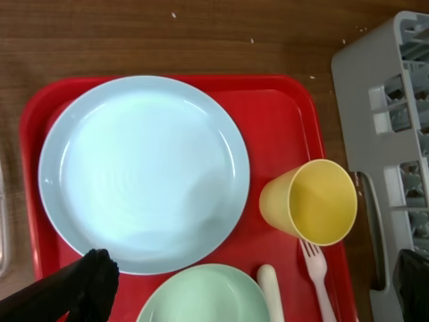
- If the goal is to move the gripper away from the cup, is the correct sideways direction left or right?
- left
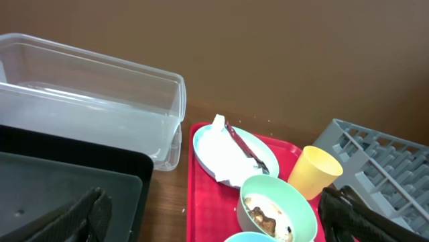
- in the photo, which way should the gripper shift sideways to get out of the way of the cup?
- left
